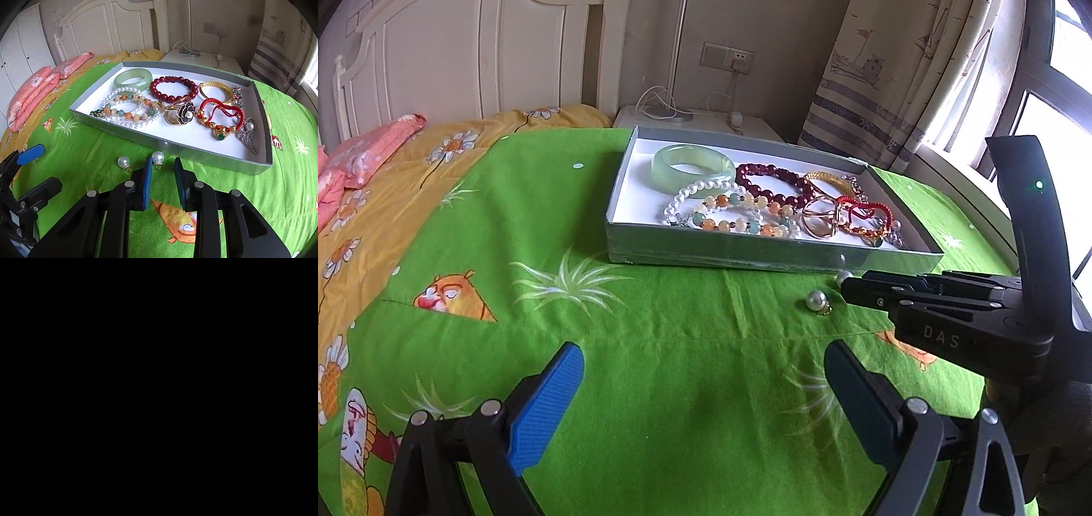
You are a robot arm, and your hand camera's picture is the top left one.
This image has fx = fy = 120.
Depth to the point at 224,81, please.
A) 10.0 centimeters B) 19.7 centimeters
B
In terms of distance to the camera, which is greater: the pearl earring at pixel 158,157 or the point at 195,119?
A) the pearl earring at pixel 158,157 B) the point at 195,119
B
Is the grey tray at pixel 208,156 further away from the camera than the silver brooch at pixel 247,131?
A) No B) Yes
A
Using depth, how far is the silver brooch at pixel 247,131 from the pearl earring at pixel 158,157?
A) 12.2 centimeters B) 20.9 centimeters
A
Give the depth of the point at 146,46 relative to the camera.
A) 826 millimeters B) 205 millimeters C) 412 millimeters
A
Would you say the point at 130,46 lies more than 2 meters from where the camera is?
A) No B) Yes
A
